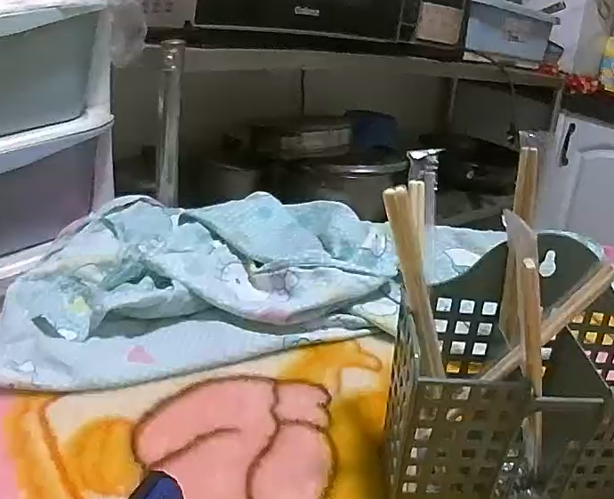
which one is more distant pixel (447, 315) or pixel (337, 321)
pixel (337, 321)
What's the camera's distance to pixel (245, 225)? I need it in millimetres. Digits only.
574
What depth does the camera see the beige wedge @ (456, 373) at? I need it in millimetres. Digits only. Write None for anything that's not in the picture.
None
